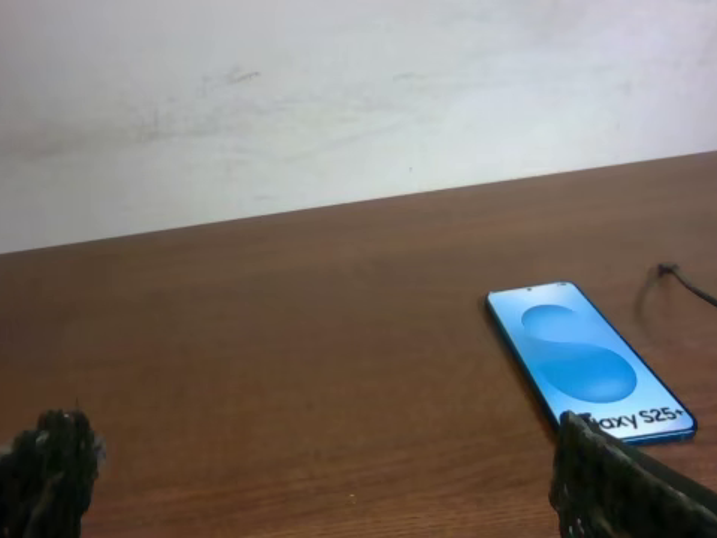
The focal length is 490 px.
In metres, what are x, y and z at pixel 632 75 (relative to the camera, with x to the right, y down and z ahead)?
(0.323, -0.229, 0.585)

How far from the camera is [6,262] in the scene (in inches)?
22.95

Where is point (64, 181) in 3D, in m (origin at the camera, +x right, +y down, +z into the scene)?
(-0.361, -0.107, 0.575)

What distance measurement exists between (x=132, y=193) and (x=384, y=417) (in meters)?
0.450

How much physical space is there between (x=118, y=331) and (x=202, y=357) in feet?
0.337

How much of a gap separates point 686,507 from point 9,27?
655mm

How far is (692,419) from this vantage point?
28.5 cm

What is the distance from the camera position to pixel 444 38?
54.4 cm

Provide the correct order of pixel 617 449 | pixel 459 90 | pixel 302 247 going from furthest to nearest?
pixel 459 90
pixel 302 247
pixel 617 449

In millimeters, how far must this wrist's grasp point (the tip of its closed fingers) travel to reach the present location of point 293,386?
262

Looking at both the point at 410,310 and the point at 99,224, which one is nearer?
the point at 410,310

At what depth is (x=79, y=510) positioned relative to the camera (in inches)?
3.53

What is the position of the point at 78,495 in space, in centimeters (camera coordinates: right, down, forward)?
(-5.3, 4.2, 8.7)

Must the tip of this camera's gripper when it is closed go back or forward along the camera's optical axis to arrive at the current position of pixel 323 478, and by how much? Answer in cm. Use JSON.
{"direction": "forward", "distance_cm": 18.5}

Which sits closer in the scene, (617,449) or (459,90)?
(617,449)

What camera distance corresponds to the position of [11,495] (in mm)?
68

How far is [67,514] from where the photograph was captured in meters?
0.084

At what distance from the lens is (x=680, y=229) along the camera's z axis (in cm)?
48.4

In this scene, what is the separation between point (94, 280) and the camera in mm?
516

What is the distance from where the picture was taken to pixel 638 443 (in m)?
0.278

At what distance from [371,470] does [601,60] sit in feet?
1.762

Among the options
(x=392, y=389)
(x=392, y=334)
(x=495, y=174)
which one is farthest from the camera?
(x=495, y=174)

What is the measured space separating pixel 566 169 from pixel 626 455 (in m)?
0.621

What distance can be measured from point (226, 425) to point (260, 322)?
0.114 m

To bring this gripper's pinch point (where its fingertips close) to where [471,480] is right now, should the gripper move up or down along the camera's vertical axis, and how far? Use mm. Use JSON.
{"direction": "down", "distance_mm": 83}

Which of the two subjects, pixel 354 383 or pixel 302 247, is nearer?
pixel 354 383

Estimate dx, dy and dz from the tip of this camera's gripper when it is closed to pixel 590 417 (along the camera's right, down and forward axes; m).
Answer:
(0.142, 0.054, 0.197)
